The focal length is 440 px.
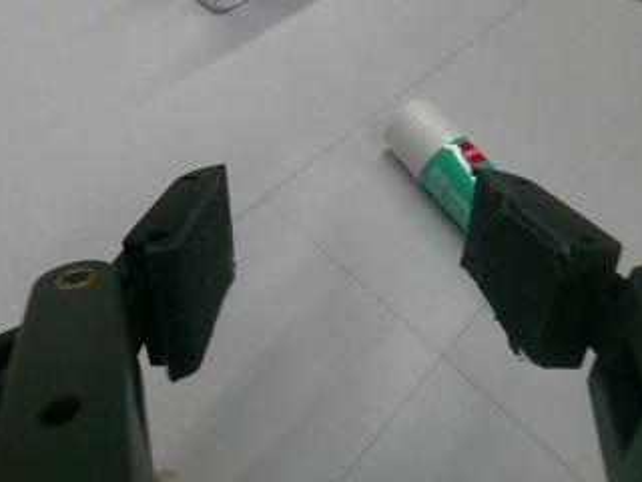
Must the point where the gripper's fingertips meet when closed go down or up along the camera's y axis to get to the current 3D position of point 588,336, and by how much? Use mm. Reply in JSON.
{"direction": "down", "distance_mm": 22}

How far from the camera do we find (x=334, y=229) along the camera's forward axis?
0.175 metres

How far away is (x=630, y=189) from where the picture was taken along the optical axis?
0.197 meters

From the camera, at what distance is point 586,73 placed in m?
0.236

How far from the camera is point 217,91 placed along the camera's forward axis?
0.209 meters

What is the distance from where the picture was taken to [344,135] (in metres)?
0.201

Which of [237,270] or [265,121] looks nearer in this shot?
[237,270]

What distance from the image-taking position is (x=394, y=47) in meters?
0.234

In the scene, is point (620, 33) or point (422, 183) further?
point (620, 33)

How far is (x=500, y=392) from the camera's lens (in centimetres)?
14.8

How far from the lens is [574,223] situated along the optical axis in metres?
0.083

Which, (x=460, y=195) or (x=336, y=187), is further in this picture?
(x=336, y=187)

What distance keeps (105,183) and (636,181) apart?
236mm

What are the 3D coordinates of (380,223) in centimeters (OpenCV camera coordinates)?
(2.4, -0.7, 17.8)

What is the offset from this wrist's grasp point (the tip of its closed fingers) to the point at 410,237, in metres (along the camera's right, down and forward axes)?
(0.031, 0.003, 0.068)

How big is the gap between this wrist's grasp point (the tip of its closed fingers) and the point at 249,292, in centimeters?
6.5

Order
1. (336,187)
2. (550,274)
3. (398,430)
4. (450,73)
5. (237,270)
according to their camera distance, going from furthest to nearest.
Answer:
(450,73) > (336,187) > (237,270) > (398,430) > (550,274)

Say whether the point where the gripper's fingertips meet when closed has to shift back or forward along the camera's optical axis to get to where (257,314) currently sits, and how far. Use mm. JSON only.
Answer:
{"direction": "forward", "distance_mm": 48}

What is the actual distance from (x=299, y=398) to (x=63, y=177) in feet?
0.430

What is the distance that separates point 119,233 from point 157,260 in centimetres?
10.3

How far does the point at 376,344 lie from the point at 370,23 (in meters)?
0.182

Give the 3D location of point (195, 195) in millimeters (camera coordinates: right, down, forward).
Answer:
(-27, -10, 95)

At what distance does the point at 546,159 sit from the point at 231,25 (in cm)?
17.6

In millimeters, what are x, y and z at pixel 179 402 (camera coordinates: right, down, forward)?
(-45, 52, 139)

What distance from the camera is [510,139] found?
20.6cm

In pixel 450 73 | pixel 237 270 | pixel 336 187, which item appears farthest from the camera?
pixel 450 73

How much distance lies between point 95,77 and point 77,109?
22 millimetres
